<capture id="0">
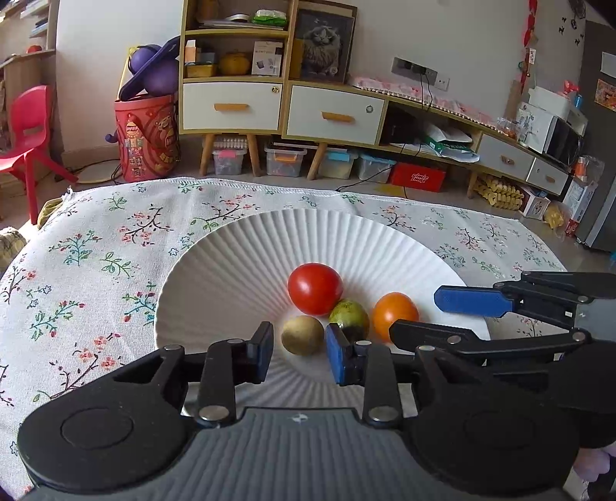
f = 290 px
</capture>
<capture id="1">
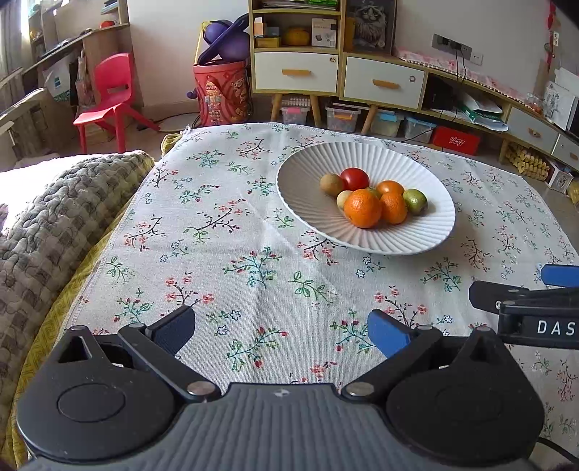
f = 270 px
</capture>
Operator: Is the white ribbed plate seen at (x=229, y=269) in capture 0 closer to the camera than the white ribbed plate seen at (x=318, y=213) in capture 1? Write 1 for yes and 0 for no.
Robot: 1
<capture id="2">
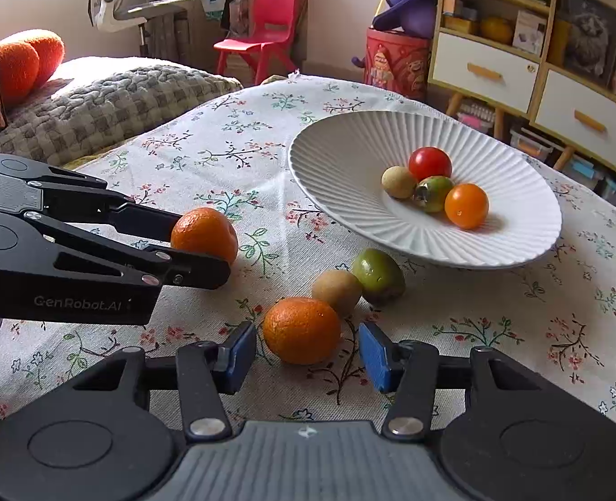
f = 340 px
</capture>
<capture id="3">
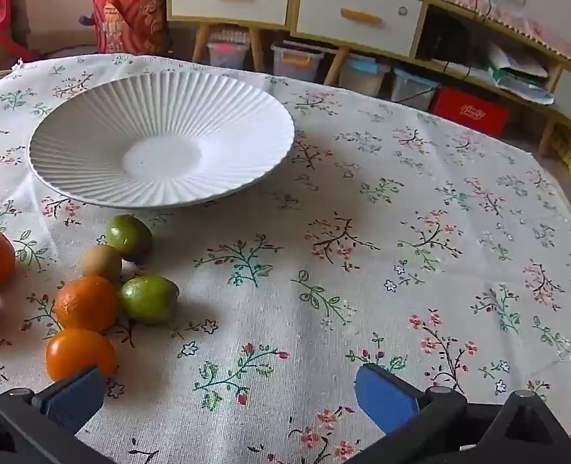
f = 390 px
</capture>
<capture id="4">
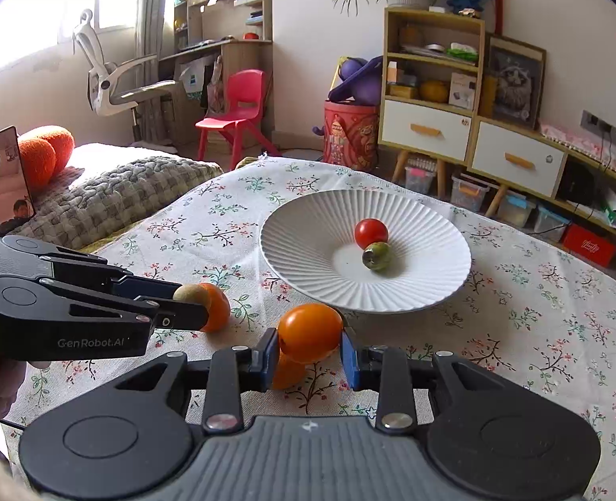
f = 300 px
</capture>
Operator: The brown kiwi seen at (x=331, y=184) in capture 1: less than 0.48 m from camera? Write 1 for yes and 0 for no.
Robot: 1
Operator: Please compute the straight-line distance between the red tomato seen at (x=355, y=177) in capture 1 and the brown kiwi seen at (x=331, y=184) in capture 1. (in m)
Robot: approx. 0.032 m
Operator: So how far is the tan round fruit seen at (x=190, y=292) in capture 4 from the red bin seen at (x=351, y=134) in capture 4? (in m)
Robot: approx. 1.205 m
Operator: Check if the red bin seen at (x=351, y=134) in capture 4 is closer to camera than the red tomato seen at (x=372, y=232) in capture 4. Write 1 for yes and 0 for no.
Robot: 0
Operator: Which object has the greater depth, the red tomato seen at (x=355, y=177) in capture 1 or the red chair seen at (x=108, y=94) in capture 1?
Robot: the red chair
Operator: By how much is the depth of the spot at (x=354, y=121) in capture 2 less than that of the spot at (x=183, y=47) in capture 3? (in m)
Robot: 0.994 m
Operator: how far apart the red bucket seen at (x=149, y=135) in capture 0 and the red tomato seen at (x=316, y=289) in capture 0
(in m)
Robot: approx. 1.053 m
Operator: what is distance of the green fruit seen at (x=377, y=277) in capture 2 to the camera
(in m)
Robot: approx. 0.176 m
